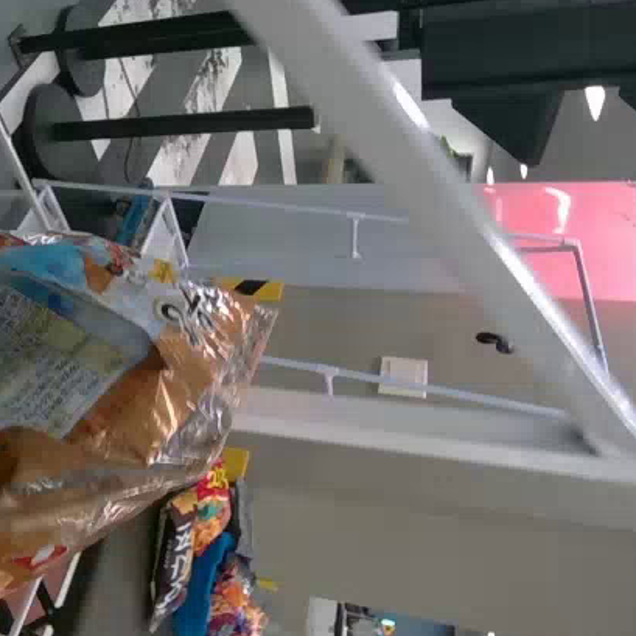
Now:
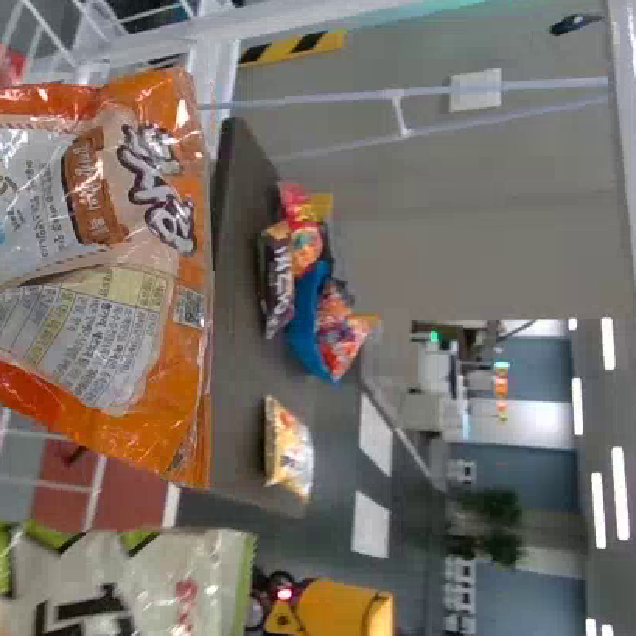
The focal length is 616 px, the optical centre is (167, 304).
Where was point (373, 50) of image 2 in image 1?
[308, 311]
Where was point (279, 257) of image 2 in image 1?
[180, 535]
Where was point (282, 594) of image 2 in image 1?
out of view
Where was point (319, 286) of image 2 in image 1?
[220, 565]
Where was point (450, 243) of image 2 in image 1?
[364, 530]
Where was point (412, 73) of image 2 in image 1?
[343, 344]
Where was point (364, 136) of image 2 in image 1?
hidden
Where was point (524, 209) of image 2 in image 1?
[444, 513]
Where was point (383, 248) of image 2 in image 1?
[293, 521]
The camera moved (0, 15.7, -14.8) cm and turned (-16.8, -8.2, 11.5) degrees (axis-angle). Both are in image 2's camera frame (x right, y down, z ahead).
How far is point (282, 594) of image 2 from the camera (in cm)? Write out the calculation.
In image 1: out of view, so can't triangulate
Estimated depth: about 304.7 cm
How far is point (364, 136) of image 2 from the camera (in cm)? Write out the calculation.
In image 1: hidden, so can't triangulate
Estimated depth: about 164.7 cm
